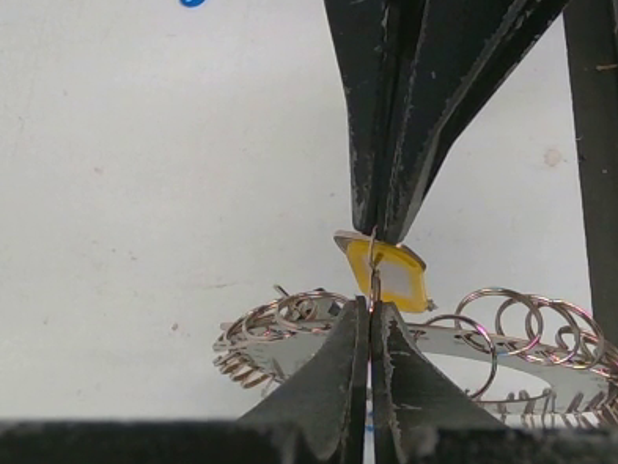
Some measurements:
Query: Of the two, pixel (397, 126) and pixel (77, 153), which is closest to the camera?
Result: pixel (397, 126)
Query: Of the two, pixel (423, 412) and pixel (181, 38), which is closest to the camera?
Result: pixel (423, 412)
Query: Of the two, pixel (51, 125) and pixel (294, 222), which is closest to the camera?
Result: pixel (294, 222)
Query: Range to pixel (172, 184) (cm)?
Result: approximately 42.7 cm
